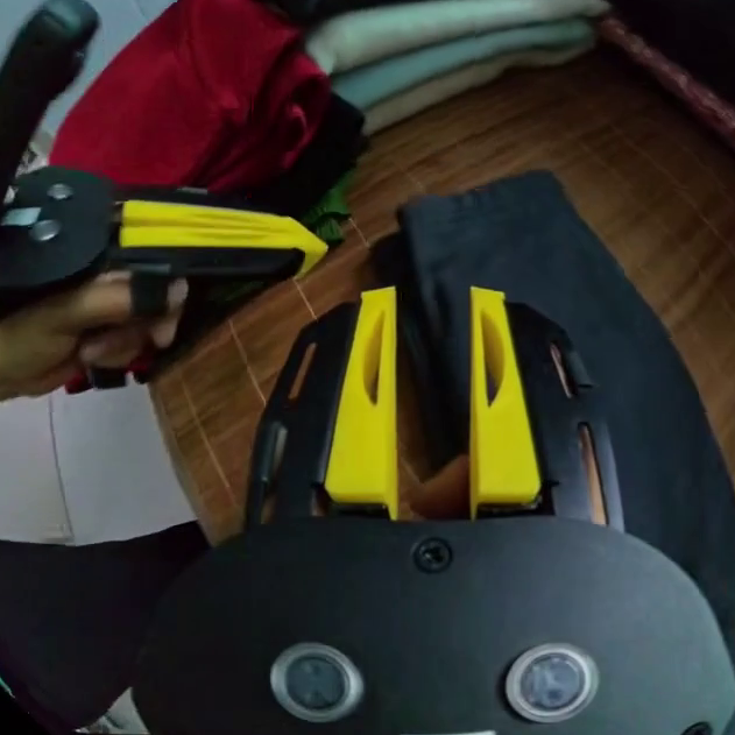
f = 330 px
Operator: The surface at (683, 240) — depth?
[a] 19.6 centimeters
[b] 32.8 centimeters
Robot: a
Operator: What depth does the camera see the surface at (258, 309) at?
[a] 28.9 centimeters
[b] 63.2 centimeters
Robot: a
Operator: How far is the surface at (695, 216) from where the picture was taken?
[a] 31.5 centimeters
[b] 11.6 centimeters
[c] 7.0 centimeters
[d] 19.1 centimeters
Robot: d
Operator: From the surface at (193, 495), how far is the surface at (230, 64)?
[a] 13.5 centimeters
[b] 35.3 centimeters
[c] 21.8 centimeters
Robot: b
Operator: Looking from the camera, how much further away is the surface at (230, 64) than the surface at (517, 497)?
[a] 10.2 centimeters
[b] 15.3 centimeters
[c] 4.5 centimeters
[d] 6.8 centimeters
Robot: a
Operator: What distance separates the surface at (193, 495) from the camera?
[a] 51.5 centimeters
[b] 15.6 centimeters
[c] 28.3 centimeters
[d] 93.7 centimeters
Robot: c
